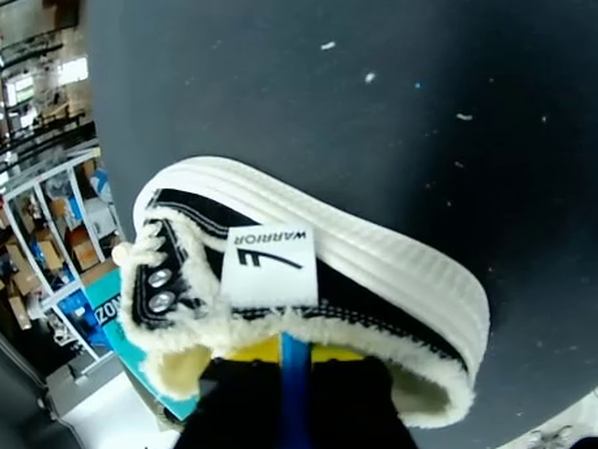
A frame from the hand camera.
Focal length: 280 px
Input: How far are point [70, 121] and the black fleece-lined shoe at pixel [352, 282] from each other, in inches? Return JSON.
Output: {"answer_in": 117.8}
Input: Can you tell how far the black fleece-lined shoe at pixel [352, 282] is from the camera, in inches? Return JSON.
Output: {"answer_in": 3.9}
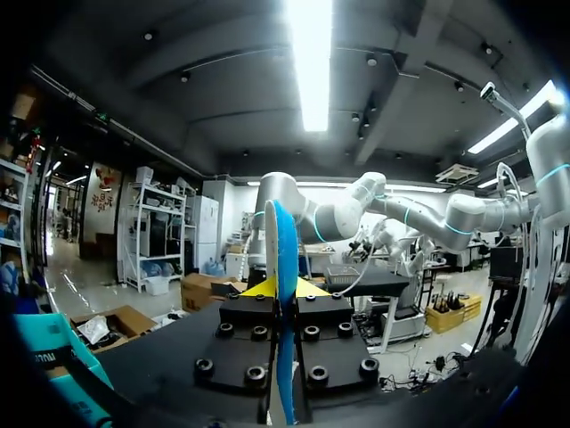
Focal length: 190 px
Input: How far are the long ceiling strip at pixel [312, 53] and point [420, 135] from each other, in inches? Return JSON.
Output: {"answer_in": 144.1}
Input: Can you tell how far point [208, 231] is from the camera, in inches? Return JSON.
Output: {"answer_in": 173.1}
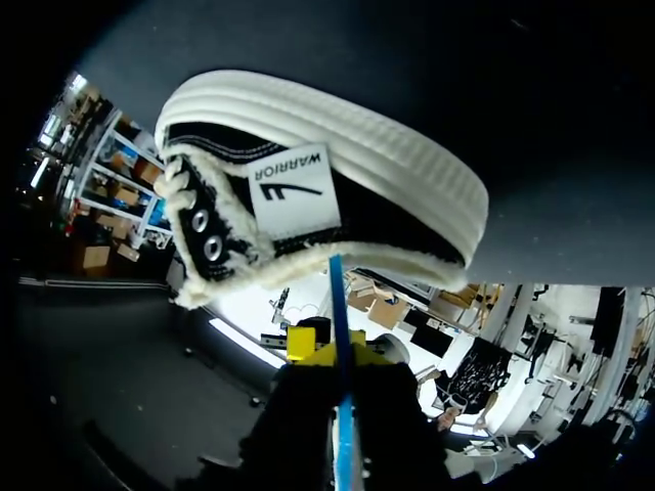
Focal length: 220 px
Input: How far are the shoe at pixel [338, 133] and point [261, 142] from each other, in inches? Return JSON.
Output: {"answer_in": 1.4}
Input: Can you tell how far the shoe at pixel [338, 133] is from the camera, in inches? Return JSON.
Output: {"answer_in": 2.9}
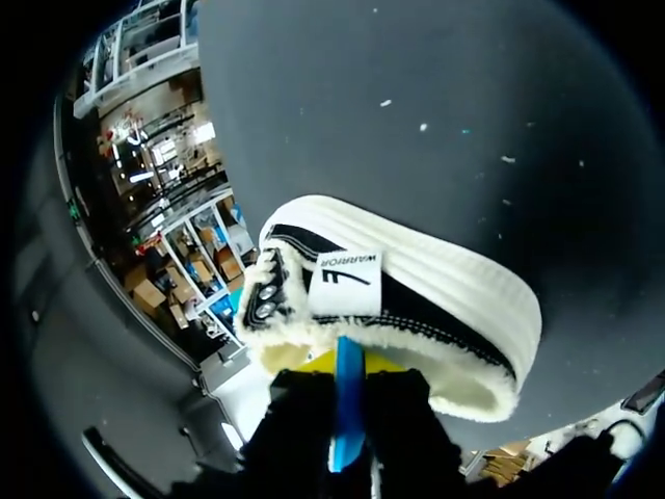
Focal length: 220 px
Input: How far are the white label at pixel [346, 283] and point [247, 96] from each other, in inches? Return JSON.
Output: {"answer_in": 9.5}
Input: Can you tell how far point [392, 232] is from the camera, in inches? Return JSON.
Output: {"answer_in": 4.7}
